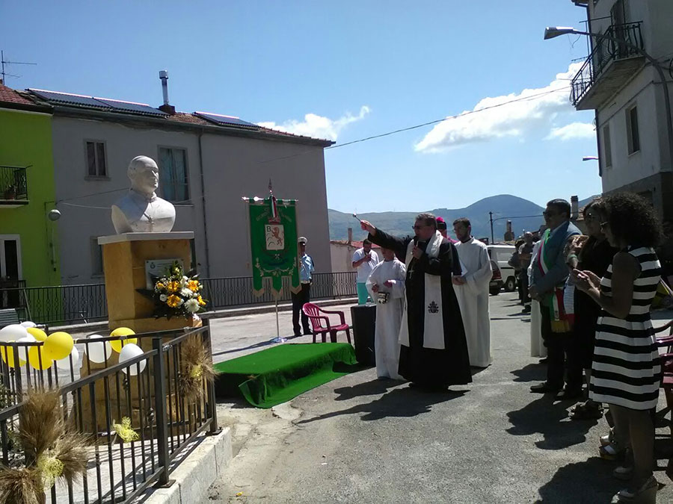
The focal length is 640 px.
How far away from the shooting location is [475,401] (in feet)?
21.0

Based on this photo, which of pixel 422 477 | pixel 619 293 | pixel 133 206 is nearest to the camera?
pixel 619 293

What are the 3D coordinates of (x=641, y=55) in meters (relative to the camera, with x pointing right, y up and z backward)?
(8.84, 5.69, -18.53)

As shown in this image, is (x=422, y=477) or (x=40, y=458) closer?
(x=40, y=458)

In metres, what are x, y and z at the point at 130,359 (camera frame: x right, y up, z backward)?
(-1.11, -0.58, -3.46)

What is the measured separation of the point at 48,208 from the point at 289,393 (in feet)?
55.7

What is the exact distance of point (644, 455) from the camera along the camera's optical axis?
3.59 metres

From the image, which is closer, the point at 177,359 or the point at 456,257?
the point at 177,359

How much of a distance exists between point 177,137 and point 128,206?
19352 mm

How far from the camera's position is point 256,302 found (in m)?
24.7

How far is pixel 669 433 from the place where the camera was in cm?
488

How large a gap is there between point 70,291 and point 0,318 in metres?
2.80

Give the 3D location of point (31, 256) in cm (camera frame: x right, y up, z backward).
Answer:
(-997, -15, -2091)

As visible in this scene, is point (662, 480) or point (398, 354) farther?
point (398, 354)

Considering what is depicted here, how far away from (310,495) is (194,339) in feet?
4.46

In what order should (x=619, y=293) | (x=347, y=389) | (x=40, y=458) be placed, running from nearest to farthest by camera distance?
(x=40, y=458) → (x=619, y=293) → (x=347, y=389)

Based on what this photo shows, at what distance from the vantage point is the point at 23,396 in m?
3.23

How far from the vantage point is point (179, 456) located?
4258mm

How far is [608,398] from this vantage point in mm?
3787

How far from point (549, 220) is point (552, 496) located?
332cm

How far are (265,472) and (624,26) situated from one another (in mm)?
19036

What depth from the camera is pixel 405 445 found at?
16.6 feet

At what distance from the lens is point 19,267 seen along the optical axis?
2073cm
